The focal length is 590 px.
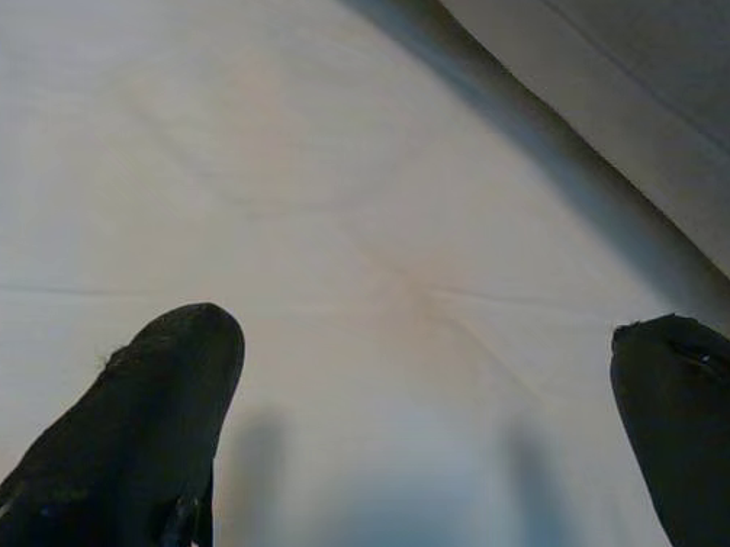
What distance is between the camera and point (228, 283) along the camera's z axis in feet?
0.672

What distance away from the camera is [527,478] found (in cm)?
17.7

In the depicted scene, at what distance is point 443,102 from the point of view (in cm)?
25.2

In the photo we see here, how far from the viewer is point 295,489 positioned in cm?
17.2

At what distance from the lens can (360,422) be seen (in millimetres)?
182

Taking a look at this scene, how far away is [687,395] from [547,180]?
167 millimetres

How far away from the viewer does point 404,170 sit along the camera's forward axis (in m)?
0.232

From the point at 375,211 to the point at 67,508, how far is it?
0.572 feet

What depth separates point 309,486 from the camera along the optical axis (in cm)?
17.2

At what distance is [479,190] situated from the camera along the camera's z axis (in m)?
0.229

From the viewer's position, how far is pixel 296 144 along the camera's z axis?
23.7 centimetres

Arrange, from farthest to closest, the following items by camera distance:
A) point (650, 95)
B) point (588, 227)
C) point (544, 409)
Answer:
point (588, 227) → point (544, 409) → point (650, 95)

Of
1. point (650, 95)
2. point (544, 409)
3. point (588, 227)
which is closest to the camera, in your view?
point (650, 95)

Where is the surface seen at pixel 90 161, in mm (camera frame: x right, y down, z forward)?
(-103, -42, 228)

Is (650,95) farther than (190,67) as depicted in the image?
No

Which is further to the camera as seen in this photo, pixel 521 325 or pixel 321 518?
pixel 521 325

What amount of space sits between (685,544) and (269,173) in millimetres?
186

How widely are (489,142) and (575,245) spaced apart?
5.6 centimetres

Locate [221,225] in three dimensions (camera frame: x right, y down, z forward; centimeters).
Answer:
(-5.1, -1.7, 21.6)

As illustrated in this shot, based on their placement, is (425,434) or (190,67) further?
(190,67)

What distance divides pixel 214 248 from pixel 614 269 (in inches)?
5.65

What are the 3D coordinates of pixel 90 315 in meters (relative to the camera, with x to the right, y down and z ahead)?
(-0.090, 0.014, 0.197)

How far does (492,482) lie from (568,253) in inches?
3.50
